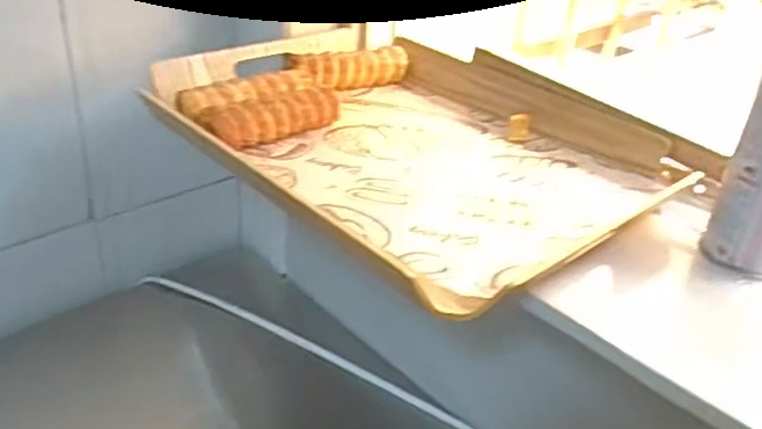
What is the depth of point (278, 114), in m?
0.61
